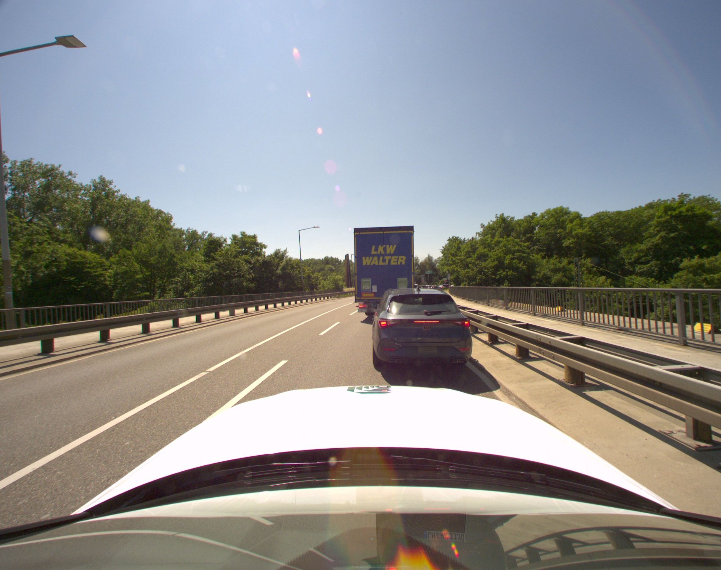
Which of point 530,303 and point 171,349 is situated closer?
point 171,349

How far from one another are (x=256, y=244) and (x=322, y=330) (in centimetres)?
2941

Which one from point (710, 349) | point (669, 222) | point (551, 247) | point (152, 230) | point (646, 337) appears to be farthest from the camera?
point (551, 247)

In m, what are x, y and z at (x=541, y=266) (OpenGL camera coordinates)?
(30.87, 2.98, -47.39)

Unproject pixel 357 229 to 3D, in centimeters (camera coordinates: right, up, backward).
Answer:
(-37, 234, -1182)

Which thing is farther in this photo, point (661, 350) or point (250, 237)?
point (250, 237)

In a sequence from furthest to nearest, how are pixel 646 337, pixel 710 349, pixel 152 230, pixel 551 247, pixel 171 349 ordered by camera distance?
pixel 551 247 > pixel 152 230 > pixel 171 349 > pixel 646 337 > pixel 710 349

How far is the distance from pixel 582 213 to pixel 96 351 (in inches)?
2924

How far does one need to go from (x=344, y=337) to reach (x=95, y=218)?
213 feet

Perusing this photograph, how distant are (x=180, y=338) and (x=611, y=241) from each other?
73344 millimetres

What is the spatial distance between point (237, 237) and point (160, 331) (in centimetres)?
2717

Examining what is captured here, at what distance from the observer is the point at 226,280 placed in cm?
3183

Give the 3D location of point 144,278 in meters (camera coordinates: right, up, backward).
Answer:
(-29.42, 0.70, -35.85)

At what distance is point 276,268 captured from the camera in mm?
35595

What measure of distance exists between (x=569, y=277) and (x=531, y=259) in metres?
7.53

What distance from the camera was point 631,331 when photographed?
592 cm

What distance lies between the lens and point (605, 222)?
55.8 m

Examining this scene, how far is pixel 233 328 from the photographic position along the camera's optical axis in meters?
10.3

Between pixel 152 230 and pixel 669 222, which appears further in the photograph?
pixel 152 230

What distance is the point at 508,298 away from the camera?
38.1 feet

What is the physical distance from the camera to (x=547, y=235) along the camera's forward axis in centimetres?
5535

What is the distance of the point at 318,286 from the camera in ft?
147

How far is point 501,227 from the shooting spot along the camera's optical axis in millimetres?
60703
